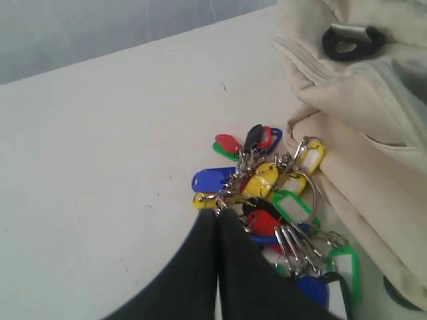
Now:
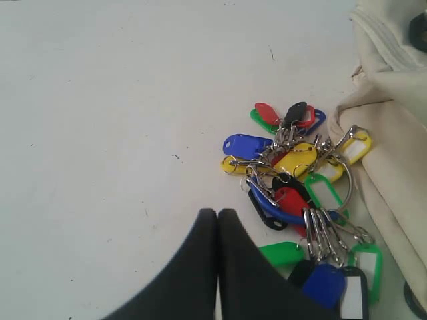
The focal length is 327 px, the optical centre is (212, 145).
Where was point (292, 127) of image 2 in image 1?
[252, 150]
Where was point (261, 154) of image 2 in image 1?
[226, 184]
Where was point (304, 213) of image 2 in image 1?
[276, 232]
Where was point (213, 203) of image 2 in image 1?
hidden
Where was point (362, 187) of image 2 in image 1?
[326, 193]
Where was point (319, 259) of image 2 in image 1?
[297, 273]
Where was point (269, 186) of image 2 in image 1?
[241, 213]
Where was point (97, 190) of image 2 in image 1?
[76, 259]
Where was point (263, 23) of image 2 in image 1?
[210, 59]
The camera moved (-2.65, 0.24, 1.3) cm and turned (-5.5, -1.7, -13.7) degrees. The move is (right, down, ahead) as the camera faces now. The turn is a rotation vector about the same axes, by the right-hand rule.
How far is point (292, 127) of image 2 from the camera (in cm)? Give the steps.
Same point in image 1: (252, 150)
Lens distortion: small
With the camera's turn undone = (252, 150) rotated by (5.5, 1.7, 13.7) degrees = (263, 129)
Disparity in x = 263 - 292 = -29 px
Pixels from centre = 263 - 212 = 51 px
Depth = (focal length × move right - pixels from centre × move ahead) / disparity = (327 × (-2.65) - 51 × 1.3) / (-29) = (-866.55 - 66.3) / (-29) = -932.85 / (-29) = 32.2 cm
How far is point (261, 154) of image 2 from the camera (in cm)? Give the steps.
Same point in image 1: (226, 184)
Lens distortion: small
With the camera's turn undone = (226, 184) rotated by (5.5, 1.7, 13.7) degrees = (230, 156)
Disparity in x = 230 - 261 = -31 px
Pixels from centre = 230 - 212 = 18 px
Depth = (focal length × move right - pixels from centre × move ahead) / disparity = (327 × (-2.65) - 18 × 1.3) / (-31) = (-866.55 - 23.4) / (-31) = -889.95 / (-31) = 28.7 cm
